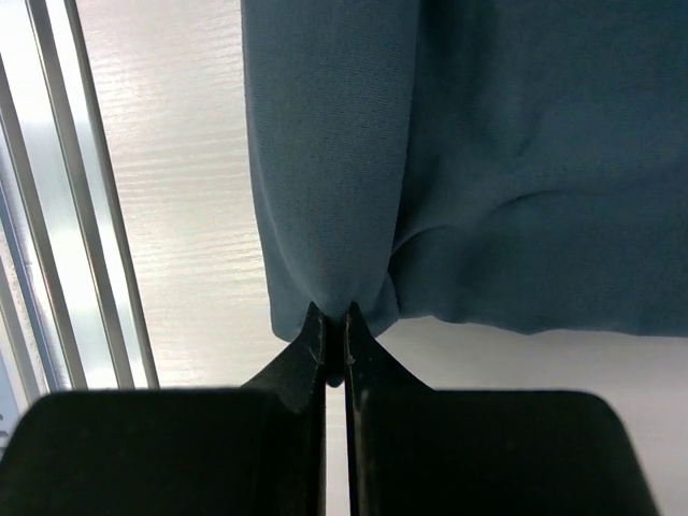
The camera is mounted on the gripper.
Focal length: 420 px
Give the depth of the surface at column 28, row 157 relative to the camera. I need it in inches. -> Around 7.7 inches.
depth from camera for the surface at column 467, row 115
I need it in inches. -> Looks like 5.7 inches.
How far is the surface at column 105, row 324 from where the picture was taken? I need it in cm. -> The camera is 20.8 centimetres from the surface at column 105, row 324.
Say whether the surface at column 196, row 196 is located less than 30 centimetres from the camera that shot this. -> Yes.
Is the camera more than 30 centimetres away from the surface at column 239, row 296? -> No.
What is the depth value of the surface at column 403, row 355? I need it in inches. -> I'd say 7.0 inches.
